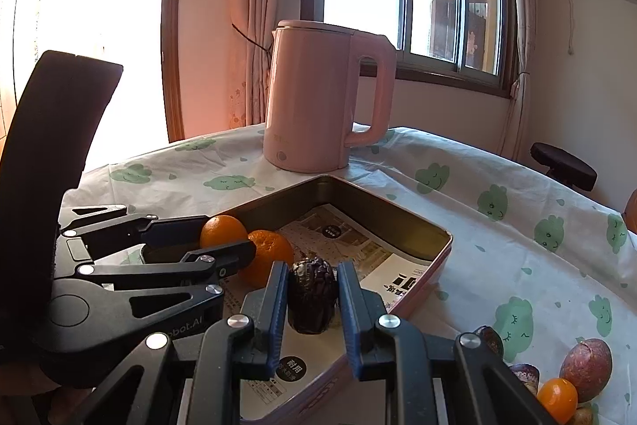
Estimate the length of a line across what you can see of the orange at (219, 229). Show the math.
Actual size ≈ 3.0 cm
Endpoints: (200, 234), (243, 225)
Size in pixels = √((243 - 200)² + (234 - 225)²) = 44 px
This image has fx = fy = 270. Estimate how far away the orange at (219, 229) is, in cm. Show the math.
Distance from the camera = focal length · actual size / size in pixels = 270 · 3.0 / 44 = 18.4 cm
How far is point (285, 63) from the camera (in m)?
0.337
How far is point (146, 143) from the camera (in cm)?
96.3
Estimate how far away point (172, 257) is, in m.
0.188
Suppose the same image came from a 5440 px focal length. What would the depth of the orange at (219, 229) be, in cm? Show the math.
Distance from the camera = focal length · actual size / size in pixels = 5440 · 3.0 / 44 = 370.9 cm
